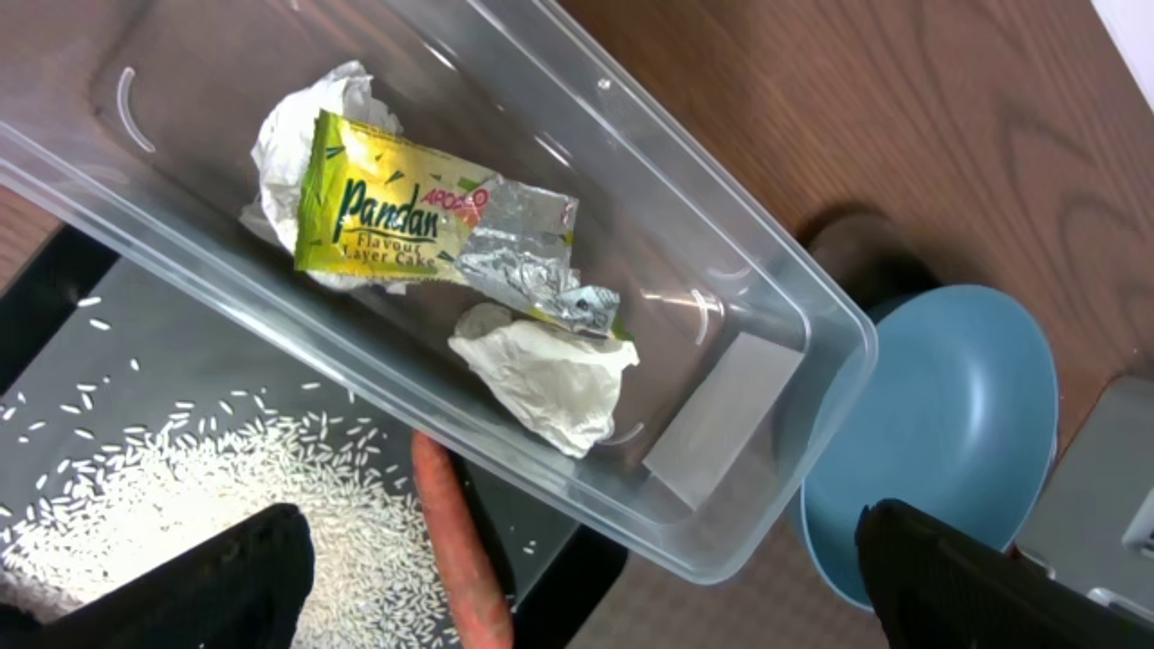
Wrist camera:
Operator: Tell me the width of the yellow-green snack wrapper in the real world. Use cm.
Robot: 6.6cm.
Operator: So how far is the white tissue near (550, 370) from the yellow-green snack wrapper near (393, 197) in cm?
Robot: 9.8cm.
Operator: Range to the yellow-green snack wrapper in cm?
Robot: 22.3cm.
